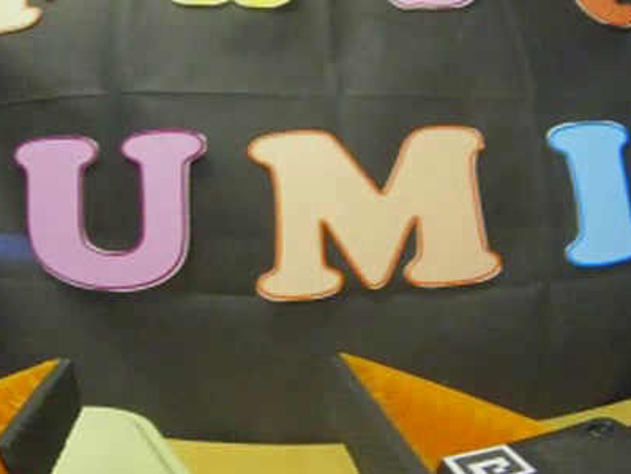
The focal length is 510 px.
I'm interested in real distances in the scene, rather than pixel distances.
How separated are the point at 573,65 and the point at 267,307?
689mm

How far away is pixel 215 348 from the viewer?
690 mm

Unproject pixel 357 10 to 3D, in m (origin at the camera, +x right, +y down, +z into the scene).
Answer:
(0.088, -0.436, 0.781)

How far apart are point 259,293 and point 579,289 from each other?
1.618 ft

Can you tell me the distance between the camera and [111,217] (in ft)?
2.24

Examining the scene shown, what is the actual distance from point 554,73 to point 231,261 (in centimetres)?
64.6

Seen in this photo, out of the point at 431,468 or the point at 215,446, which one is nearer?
the point at 431,468

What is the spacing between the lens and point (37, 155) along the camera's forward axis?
0.68 metres

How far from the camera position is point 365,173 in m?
0.71

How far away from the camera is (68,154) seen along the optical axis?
0.69 metres

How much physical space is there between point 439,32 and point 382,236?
0.42m

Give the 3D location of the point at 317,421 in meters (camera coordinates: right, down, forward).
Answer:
(0.016, 0.317, 0.715)

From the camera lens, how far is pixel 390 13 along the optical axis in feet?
2.57

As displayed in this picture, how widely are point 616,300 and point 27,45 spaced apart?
1.12m

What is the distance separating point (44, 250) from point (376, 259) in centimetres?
48.7

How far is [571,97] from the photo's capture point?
0.75 metres

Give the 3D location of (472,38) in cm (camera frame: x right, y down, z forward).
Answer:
(29.0, -37.3, 77.9)

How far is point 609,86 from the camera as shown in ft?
2.44

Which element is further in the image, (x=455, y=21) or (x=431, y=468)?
(x=455, y=21)

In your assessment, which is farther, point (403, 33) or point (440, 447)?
point (403, 33)

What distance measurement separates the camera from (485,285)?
704mm
